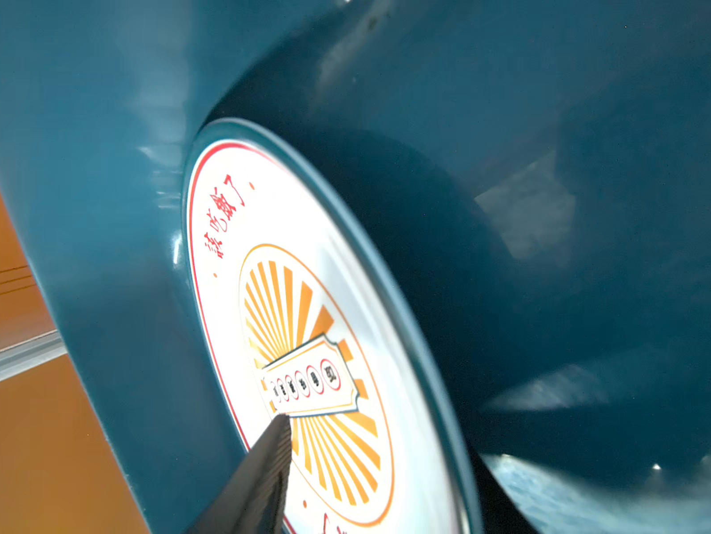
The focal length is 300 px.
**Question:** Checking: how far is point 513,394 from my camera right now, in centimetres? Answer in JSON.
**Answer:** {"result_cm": 8.0}

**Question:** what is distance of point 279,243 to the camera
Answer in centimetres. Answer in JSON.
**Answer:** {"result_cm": 10.8}

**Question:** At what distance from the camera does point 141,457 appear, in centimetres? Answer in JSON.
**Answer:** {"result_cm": 17.5}

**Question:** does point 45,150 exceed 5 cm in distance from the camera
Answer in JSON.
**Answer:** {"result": true}

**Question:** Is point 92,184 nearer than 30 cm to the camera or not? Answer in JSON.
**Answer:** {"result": true}

